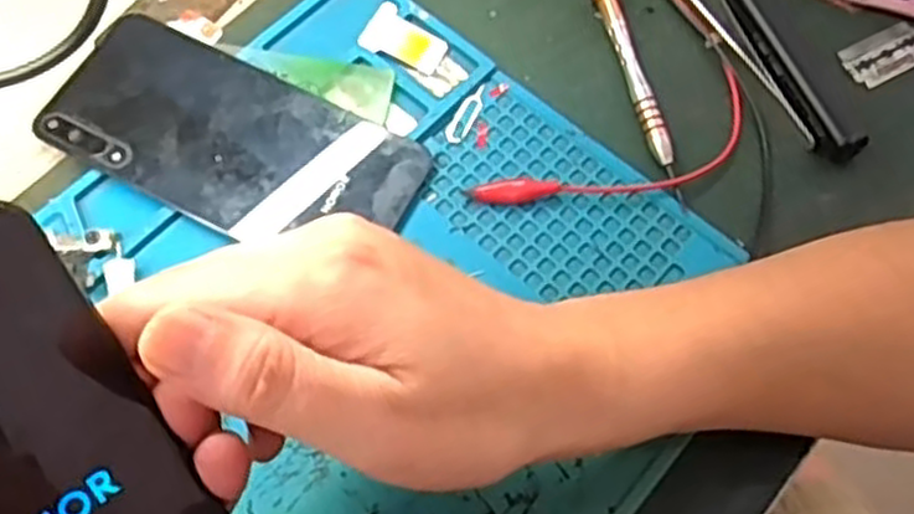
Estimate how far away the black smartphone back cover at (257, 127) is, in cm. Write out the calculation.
Edges: (75, 71), (398, 227)
Real size ≈ 15.0 cm
Size in the image = √((398 − 75)² + (227 − 71)²) = 359 px
Focal length ≈ 900 px
Distance from the camera = focal length × real size ÷ size in the image = 900 × 15.0 ÷ 359 = 37.6 cm
